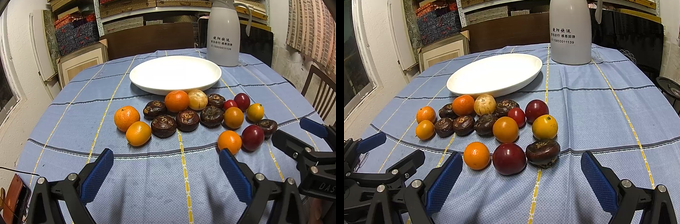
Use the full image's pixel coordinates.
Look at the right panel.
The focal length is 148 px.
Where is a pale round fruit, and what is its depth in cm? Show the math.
Position in the image: (484, 105)
Edges: (473, 106), (496, 102)
Span in the image = √((496 - 473)² + (106 - 102)²) = 23 px
Physical span ≈ 4.2 cm
Distance = focal length · physical span / span in the image = 148 · 4.2 / 23 = 27.0 cm
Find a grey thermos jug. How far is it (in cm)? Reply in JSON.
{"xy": [570, 19], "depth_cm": 34.2}
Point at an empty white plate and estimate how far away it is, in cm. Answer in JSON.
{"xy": [495, 74], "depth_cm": 41.3}
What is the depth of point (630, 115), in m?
0.22
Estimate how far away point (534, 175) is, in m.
0.17
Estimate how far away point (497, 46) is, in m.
1.18
